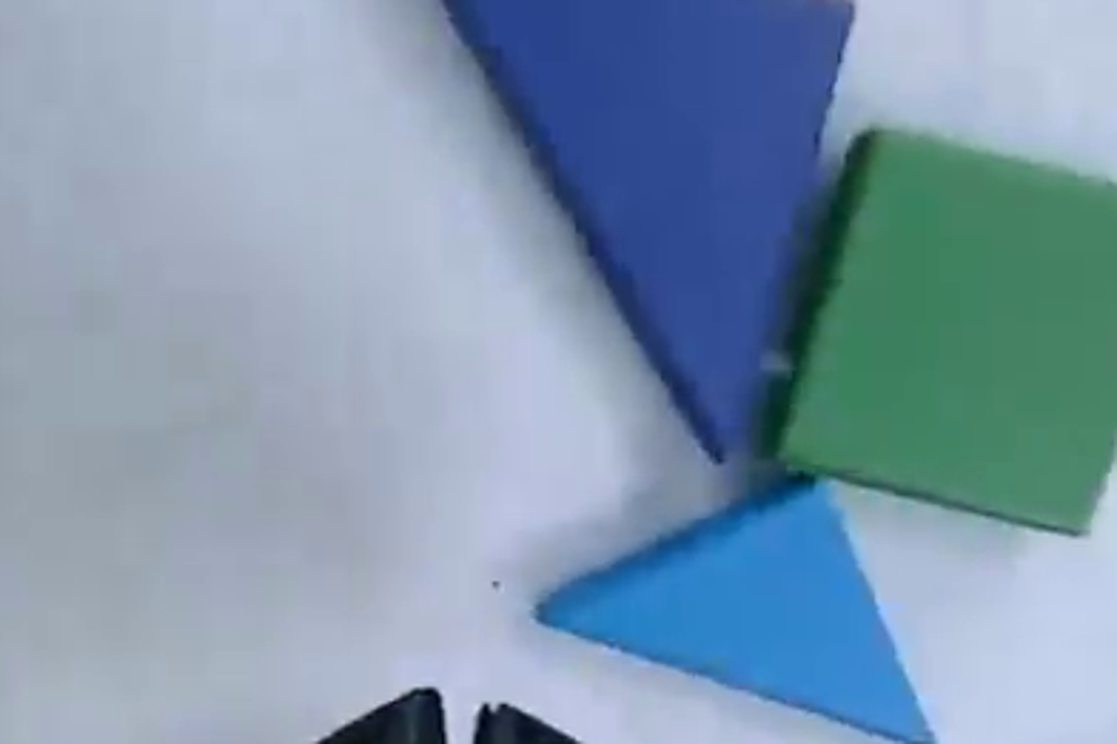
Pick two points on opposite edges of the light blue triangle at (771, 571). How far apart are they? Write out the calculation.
Actual span: about 2.5 cm
Endpoints: (733, 689), (802, 477)
Span in pixels = sqrt((802 - 733)^2 + (689 - 477)^2) = 223 px
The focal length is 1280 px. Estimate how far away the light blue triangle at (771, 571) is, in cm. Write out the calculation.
Depth = focal length * actual span / span in pixels = 1280 * 2.5 / 223 = 14.3 cm
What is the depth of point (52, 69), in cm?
13.8
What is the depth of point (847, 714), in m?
0.14
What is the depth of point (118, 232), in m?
0.14
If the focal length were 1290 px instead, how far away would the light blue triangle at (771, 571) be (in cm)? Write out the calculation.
Depth = focal length * actual span / span in pixels = 1290 * 2.5 / 223 = 14.5 cm
